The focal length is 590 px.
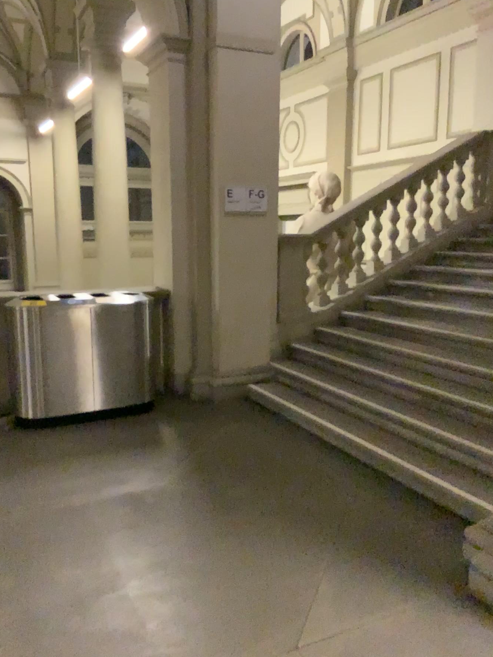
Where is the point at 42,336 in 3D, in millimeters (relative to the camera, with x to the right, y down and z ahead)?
(-1589, 64, 4618)

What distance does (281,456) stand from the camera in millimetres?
4144

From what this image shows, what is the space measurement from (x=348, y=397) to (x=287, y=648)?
269 centimetres

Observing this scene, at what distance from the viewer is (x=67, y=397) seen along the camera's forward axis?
4804 mm

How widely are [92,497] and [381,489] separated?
5.64ft

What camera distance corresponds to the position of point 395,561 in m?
2.82

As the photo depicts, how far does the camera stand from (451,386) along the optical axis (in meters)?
4.33

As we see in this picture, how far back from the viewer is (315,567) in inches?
109

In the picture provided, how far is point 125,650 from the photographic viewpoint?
2208 mm

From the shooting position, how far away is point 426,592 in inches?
102

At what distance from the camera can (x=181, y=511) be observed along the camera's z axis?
10.8ft

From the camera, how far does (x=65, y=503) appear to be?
11.1 ft

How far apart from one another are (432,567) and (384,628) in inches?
21.0

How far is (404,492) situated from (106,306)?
2677mm

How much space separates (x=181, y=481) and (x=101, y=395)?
1506 mm

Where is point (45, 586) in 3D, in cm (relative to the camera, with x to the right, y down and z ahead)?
(-88, 113, 260)

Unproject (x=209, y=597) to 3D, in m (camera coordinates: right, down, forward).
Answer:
(-0.16, 1.14, 2.52)

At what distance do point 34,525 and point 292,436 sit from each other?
6.71 feet
